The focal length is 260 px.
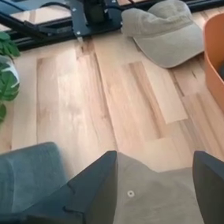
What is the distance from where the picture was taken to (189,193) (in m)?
0.311

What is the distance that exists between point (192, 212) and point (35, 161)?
0.798ft

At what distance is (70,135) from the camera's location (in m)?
0.466

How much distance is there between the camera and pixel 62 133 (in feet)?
1.548

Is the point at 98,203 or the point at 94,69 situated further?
the point at 94,69

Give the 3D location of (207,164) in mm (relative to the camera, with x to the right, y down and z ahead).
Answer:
(34, 19, 88)

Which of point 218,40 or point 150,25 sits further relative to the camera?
point 150,25

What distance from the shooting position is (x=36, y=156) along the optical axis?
1.342 feet

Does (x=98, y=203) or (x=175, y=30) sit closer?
(x=98, y=203)

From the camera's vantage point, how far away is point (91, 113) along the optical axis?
1.607 feet

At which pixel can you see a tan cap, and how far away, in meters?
[155, 212], 0.306 meters

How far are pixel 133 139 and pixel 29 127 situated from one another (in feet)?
0.655

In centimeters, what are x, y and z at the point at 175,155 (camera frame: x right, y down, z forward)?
(10.4, 7.0, 40.8)

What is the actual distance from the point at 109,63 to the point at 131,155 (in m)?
0.236

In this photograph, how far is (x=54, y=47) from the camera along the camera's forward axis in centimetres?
63.7

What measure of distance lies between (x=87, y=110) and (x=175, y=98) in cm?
16.8

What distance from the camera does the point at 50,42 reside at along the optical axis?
0.641 m

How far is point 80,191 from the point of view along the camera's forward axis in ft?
0.227
